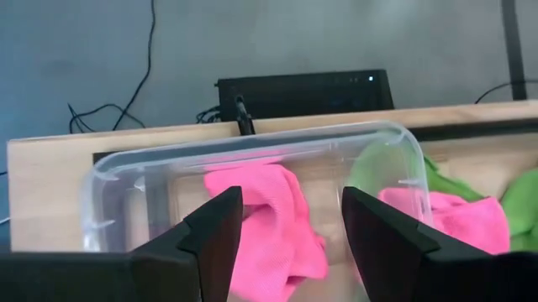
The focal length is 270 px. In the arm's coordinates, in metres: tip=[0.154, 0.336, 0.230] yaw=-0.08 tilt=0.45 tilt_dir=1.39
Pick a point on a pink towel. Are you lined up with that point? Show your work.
Pink towel: pixel (269, 213)
Spot straight below the gripper: (272, 188)
Error right in the image ~ -0.004 m
Error up in the image ~ -0.026 m
Image right, in the arm's axes = (cos(yaw), sin(yaw)) = (cos(-0.08), sin(-0.08)) = (0.997, -0.080)
Image up, in the arm's axes = (-sin(yaw), cos(yaw)) = (0.080, 0.997)
Move = error right * image right + error up * image up = -0.004 * (0.997, -0.080) + (-0.026) * (0.080, 0.997) = (-0.006, -0.026) m
New position = tip + move = (0.154, 0.336) + (-0.006, -0.026) = (0.148, 0.310) m
Distance to move = sqrt((-0.006)**2 + (-0.026)**2) = 0.027 m
Lined up (within 0.02 m)? 0.027 >= 0.02, so no
